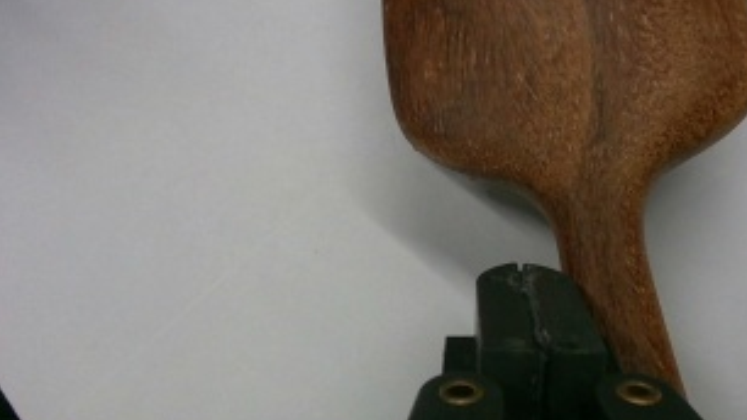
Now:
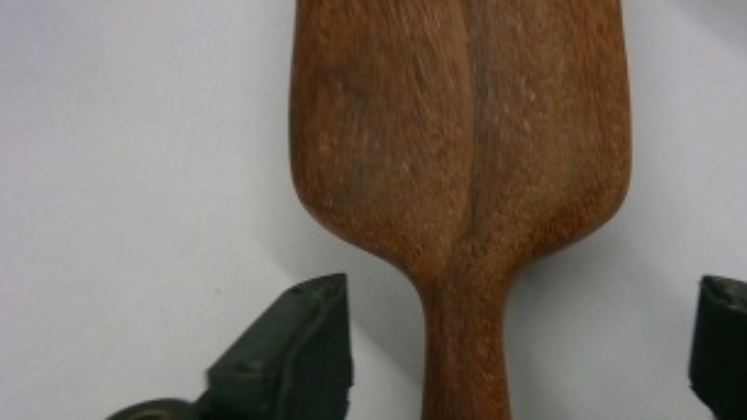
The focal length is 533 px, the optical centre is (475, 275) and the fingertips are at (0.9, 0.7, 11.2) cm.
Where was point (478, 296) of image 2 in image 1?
[617, 203]
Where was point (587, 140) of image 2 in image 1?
[712, 30]
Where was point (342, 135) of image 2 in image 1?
[448, 57]
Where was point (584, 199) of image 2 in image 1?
[718, 91]
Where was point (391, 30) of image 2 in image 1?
out of view
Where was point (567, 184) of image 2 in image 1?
[698, 76]
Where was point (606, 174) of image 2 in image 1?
[738, 65]
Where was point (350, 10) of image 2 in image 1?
out of view
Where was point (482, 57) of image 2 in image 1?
out of view
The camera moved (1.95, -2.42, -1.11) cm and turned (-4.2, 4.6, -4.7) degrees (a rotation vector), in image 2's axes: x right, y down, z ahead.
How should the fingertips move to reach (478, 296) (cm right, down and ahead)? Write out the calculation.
Match in image 1: (617, 203)
Lens distortion: small
Without the rotation = (617, 203) rotated by (4.2, -4.6, 4.7) degrees = (580, 175)
Parallax in y = 175 - 296 = -121 px
Pixels from centre = 175 - 275 = -100 px
Depth = (focal length × move down - pixels from centre × move ahead) / parallax = (533 × (-2.42) - (-100) × (-1.11)) / (-121) = (-1289.86 - 111) / (-121) = -1400.86 / (-121) = 11.6 cm
Right of the camera = (x - centre x) × depth / focal length = (478 - 475) × 11.6 / 533 = 0.1 cm
Down from the camera = (y - centre y) × depth / focal length = (296 - 275) × 11.6 / 533 = 0.5 cm
Offset = (right, down, depth) - fingertips = (0.1, 0.5, 11.6) - (0.9, 0.7, 11.2) = (-0.8, -0.2, 0.4) cm
If I closed now, would that point be between the fingertips? yes
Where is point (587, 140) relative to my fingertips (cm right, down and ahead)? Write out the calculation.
Match in image 1: (712, 30)
Lens distortion: small
Without the rotation = (712, 30) rotated by (4.2, -4.6, 4.7) degrees = (690, 9)
Parallax in y = 9 - 140 = -131 px
Pixels from centre = 9 - 275 = -266 px
Depth = (focal length × move down - pixels from centre × move ahead) / parallax = (533 × (-2.42) - (-266) × (-1.11)) / (-131) = (-1289.86 - 295.26) / (-131) = -1585.12 / (-131) = 12.1 cm
Right of the camera = (x - centre x) × depth / focal length = (587 - 475) × 12.1 / 533 = 2.5 cm
Down from the camera = (y - centre y) × depth / focal length = (140 - 275) × 12.1 / 533 = -3.1 cm
Offset = (right, down, depth) - fingertips = (2.5, -3.1, 12.1) - (0.9, 0.7, 11.2) = (1.6, -3.8, 0.9) cm
If I closed now, would that point be between the fingertips? no
